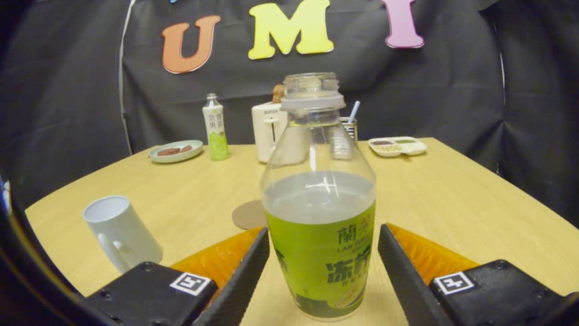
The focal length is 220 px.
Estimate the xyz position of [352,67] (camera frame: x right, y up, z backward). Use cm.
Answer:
(20.4, 36.8, -67.2)

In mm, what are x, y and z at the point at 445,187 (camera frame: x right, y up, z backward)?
(277, -60, -331)

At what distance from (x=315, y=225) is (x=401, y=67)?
755 mm

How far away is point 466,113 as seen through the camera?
58.5cm

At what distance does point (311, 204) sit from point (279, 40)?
796 mm

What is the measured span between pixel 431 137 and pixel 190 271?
81.6 centimetres

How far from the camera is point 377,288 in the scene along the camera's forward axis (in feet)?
0.555

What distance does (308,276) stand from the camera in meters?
0.117

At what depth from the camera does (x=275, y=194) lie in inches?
4.51

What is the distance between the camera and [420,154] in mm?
513

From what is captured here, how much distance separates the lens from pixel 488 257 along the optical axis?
151 mm

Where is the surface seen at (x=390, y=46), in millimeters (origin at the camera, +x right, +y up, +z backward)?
(333, 452, -608)

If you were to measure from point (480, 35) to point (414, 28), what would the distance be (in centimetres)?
27.5

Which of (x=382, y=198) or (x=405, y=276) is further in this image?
(x=382, y=198)

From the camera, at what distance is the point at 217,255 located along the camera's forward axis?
0.368 ft

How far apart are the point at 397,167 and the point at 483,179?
0.653ft

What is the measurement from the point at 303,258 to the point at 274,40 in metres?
0.824

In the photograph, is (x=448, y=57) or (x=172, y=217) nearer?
(x=172, y=217)

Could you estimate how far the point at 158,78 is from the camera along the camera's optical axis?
83.0 cm

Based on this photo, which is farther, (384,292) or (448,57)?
(448,57)

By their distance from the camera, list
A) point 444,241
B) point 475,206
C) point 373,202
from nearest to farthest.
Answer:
1. point 373,202
2. point 444,241
3. point 475,206

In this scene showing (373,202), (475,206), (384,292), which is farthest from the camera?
(475,206)

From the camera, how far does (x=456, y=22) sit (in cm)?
47.4
